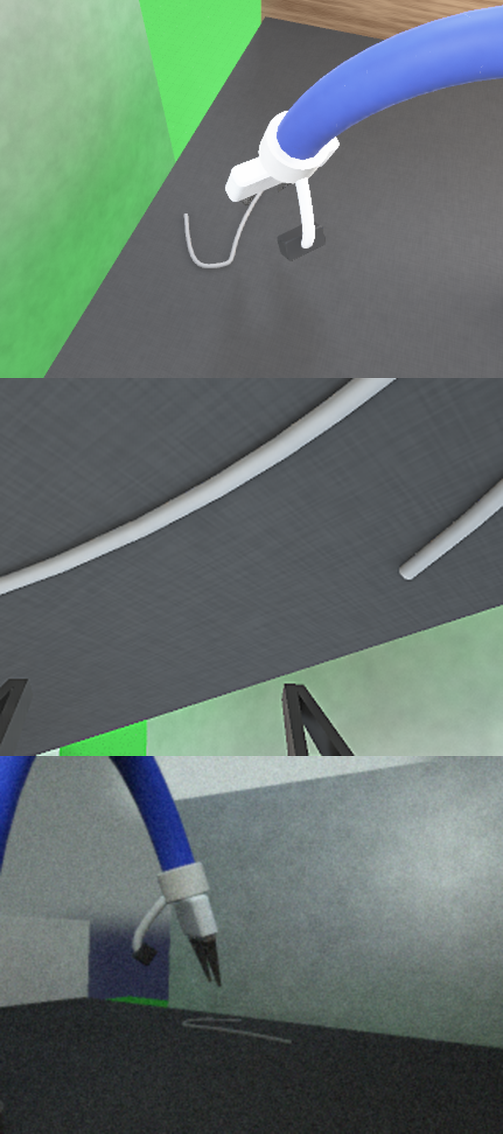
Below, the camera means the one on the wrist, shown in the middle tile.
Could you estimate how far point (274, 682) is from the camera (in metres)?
0.757

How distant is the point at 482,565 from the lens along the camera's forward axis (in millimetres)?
229

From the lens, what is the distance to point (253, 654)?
28.7 cm

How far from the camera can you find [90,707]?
0.342 m

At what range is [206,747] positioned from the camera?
77.9 centimetres

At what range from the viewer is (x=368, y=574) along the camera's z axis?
228 millimetres

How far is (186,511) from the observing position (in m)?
0.173

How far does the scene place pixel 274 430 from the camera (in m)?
0.157

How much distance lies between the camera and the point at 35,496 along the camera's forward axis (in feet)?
0.559
